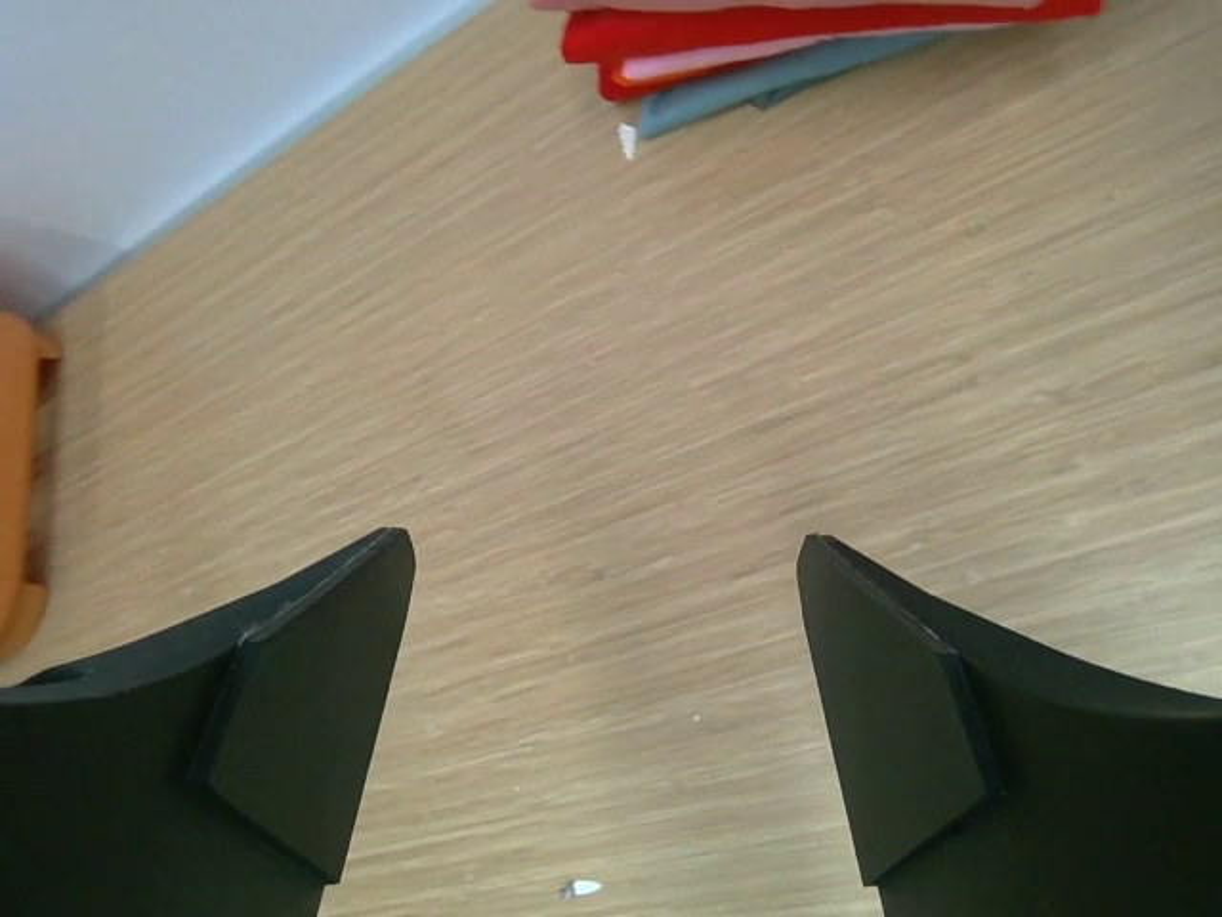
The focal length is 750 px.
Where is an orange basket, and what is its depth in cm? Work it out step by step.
Position in the image: (27, 352)
Edges: (29, 325), (29, 639)
Size in pixels = 639 - 325 = 314 px
Actual size: about 30.1 cm
Depth = focal length * actual size / size in pixels = 750 * 30.1 / 314 = 71.9 cm
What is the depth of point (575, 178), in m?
0.489
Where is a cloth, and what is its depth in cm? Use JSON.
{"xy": [600, 37], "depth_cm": 40.1}
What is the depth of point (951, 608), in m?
0.101
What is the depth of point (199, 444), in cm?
60.8
